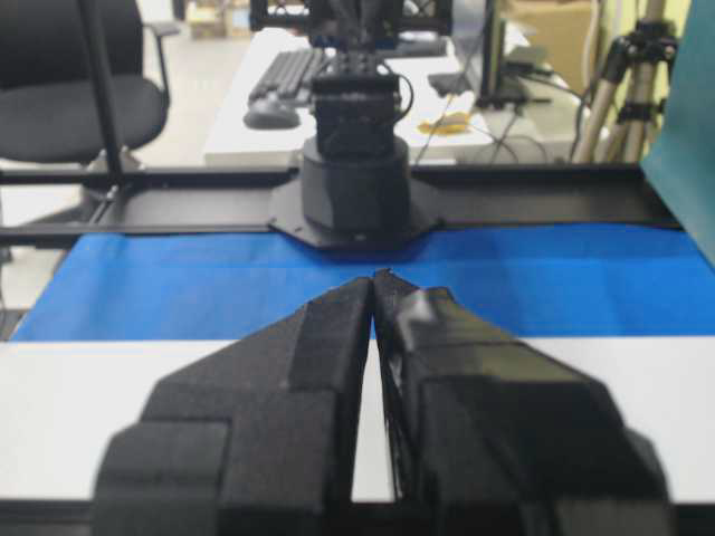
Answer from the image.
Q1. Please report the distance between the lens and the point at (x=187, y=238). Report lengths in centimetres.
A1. 82.2 centimetres

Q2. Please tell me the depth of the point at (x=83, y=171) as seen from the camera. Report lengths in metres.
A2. 0.968 metres

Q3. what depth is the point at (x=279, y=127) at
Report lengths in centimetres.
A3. 137.6 centimetres

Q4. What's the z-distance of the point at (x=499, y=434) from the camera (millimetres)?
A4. 79 millimetres

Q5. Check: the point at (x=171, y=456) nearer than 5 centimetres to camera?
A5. no

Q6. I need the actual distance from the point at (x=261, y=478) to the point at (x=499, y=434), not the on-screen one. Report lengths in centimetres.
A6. 2.6 centimetres

